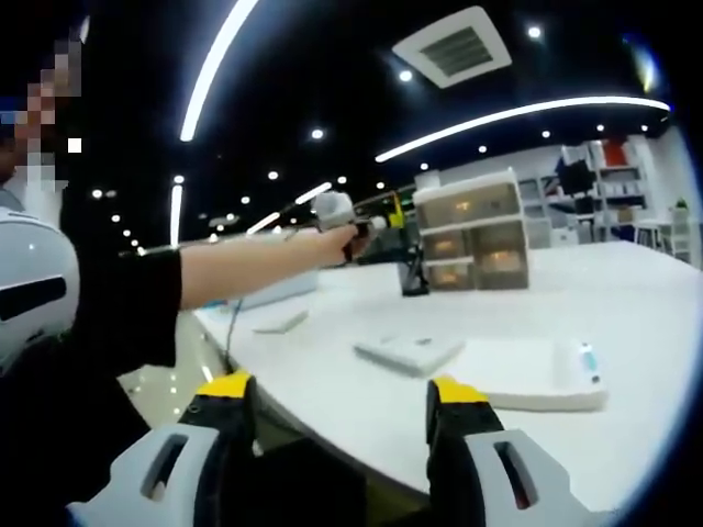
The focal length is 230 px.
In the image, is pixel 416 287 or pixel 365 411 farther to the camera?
pixel 416 287

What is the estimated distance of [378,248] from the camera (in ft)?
18.070

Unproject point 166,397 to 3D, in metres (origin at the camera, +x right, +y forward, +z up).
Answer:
(-1.716, 1.491, -1.211)

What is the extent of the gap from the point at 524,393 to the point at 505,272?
32.1cm

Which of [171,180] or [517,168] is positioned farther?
[517,168]

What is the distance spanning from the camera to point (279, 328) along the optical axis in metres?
0.427

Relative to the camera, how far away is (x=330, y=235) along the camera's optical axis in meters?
0.439

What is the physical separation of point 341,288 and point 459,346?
0.668 metres

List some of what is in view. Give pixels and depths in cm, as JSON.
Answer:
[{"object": "dark pen cup", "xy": [414, 275], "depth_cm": 52.5}, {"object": "white tray", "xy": [516, 373], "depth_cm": 13.5}]

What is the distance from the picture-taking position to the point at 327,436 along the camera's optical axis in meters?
0.143

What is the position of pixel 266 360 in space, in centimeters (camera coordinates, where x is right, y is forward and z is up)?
(-11.3, 30.5, -12.8)

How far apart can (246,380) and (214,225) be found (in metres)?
6.121

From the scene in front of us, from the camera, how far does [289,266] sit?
399 mm

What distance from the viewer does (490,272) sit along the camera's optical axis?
1.270 feet

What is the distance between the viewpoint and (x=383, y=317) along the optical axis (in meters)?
0.416

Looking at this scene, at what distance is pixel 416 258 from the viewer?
0.514m

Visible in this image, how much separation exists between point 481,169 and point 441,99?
2601 mm
